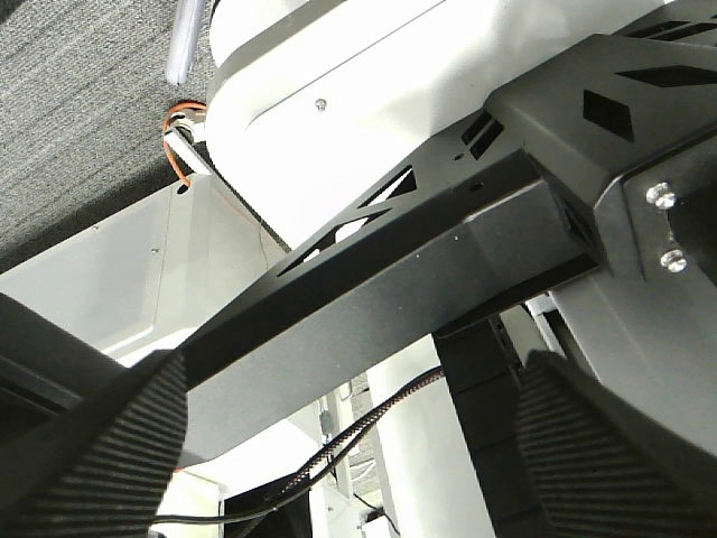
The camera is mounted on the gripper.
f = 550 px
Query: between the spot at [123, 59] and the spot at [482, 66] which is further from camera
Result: the spot at [123, 59]
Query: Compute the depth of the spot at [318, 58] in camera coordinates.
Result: 354 mm
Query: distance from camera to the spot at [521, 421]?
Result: 121 mm
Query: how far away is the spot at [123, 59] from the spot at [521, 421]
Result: 884 mm
